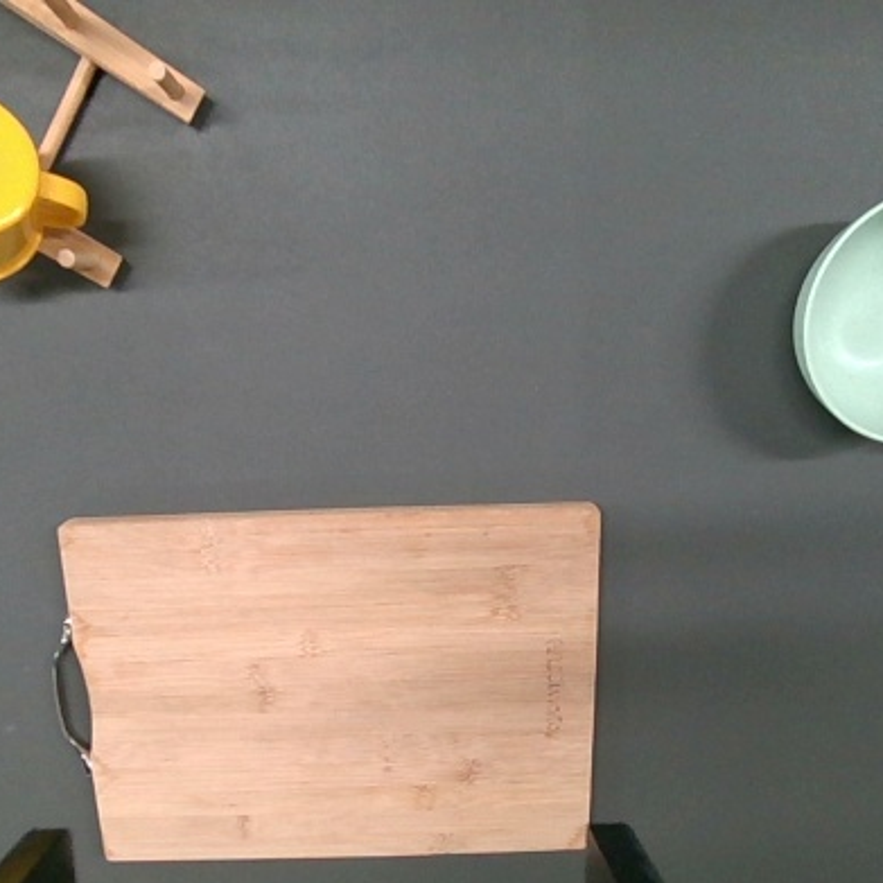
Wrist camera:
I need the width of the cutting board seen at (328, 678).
327 millimetres or so.
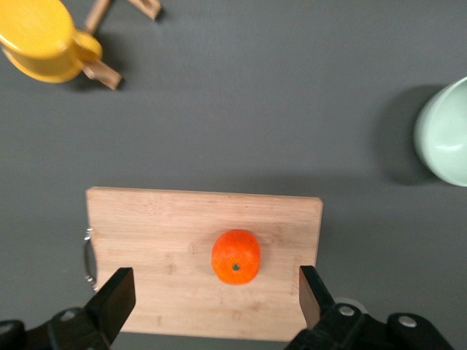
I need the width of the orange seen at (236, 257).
64 millimetres or so.
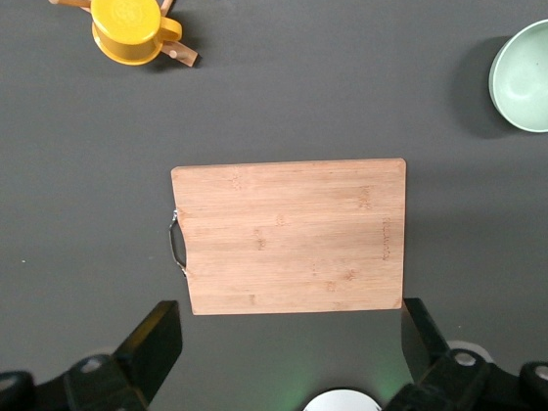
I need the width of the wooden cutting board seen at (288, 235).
327 millimetres or so.
